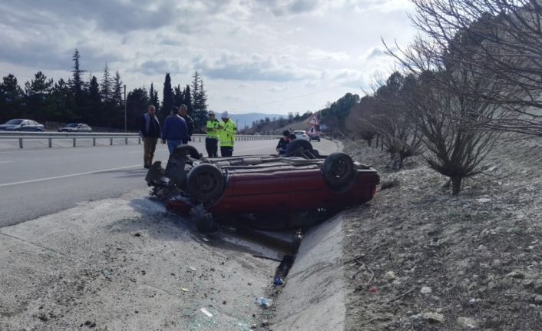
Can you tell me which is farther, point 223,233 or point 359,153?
point 359,153

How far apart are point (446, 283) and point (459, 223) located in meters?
1.55

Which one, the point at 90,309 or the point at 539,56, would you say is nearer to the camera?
the point at 539,56

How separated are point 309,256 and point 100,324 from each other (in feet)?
9.77

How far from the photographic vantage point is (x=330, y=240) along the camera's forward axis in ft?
19.6

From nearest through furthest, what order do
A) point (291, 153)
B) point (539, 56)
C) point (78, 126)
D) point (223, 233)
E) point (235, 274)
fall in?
point (539, 56) → point (235, 274) → point (223, 233) → point (291, 153) → point (78, 126)

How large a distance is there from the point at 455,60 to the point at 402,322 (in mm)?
2061

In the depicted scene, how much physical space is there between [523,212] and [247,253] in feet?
11.5

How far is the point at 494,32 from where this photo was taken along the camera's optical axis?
323 centimetres

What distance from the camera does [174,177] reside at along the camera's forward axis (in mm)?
7141

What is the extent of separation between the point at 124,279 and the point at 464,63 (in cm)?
349

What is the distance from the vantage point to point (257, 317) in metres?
4.40

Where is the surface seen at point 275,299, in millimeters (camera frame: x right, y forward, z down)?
(54, 4906, 1450)

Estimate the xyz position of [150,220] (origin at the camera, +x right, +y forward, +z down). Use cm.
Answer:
(-170, 640, 78)

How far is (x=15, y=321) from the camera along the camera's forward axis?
125 inches

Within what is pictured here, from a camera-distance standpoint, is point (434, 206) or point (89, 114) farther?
point (89, 114)

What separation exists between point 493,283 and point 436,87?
183cm

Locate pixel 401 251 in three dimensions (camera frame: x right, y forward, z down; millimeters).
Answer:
(1359, 4691, 893)

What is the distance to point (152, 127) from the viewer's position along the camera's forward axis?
11711mm

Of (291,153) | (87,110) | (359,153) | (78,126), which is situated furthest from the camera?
(87,110)

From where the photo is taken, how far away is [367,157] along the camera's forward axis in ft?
75.9

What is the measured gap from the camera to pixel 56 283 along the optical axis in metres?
3.78

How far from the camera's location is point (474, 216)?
5.20 meters
